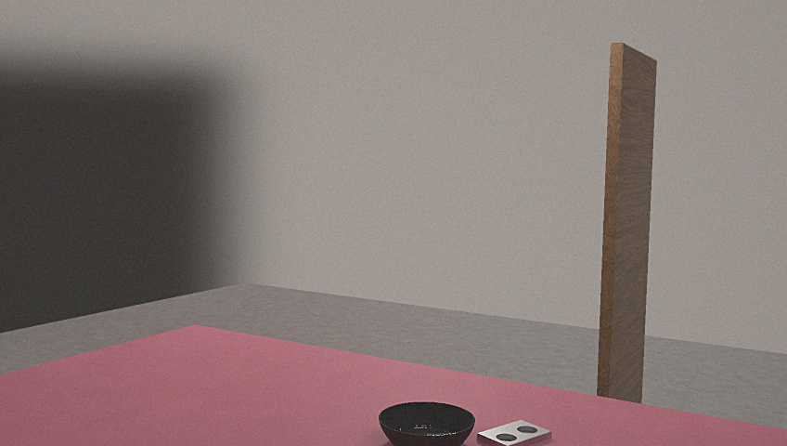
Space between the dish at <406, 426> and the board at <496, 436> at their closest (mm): 13 mm
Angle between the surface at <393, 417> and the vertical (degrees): 29 deg
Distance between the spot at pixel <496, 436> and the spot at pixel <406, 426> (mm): 107 mm
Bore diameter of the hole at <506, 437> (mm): 24 mm
